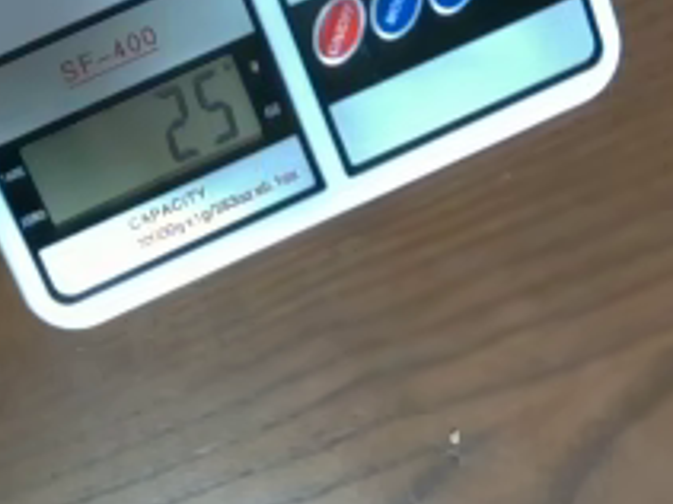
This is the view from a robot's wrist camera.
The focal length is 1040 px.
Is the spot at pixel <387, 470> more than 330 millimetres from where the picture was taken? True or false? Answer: false
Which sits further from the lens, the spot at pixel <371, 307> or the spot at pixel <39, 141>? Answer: the spot at pixel <371, 307>
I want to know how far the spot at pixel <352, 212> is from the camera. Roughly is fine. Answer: 260 millimetres
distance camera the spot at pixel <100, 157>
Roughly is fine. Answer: 228 millimetres
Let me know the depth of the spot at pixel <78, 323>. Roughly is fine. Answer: 230 millimetres
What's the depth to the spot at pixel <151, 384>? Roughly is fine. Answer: 246 millimetres
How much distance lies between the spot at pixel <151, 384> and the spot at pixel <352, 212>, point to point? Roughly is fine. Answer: 64 millimetres
